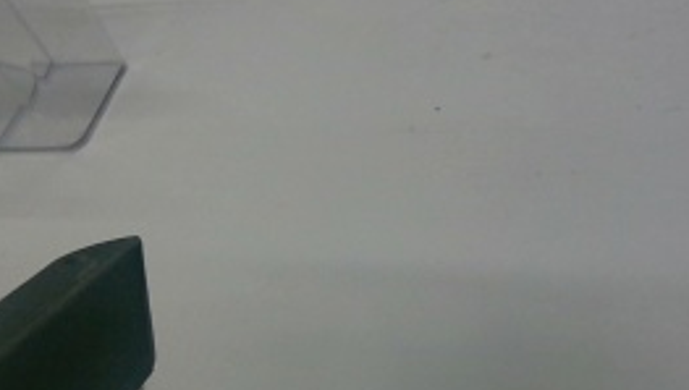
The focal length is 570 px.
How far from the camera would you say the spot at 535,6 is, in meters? Around 0.268 meters.
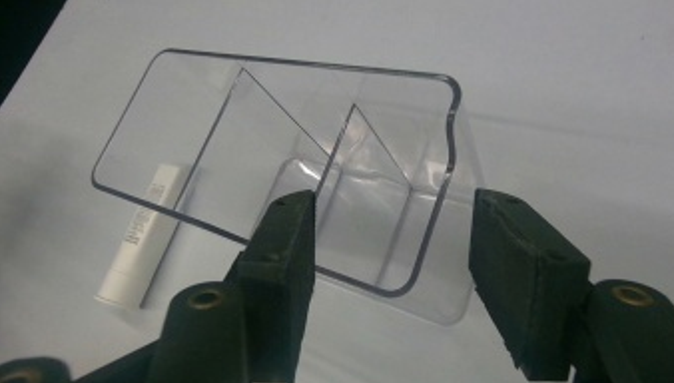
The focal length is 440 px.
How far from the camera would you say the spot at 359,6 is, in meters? Around 0.293 meters.
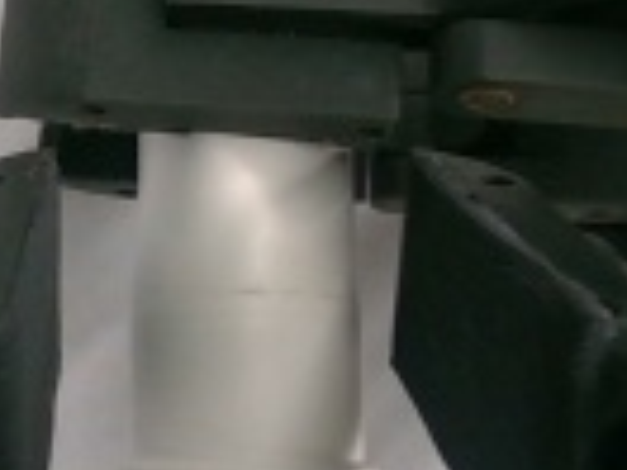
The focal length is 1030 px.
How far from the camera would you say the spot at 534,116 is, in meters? Around 0.098 meters.
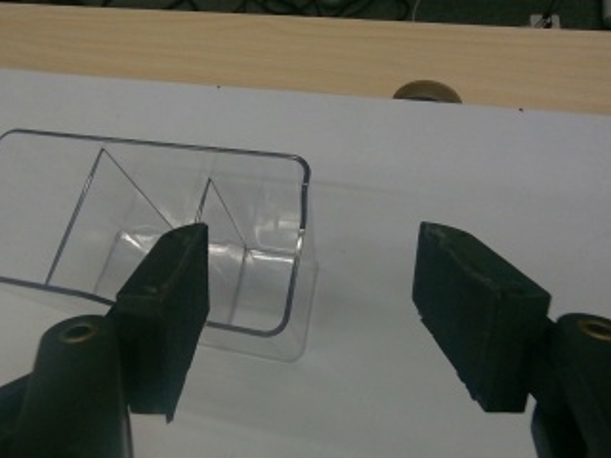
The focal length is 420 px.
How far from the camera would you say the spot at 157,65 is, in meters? Around 0.327 meters.
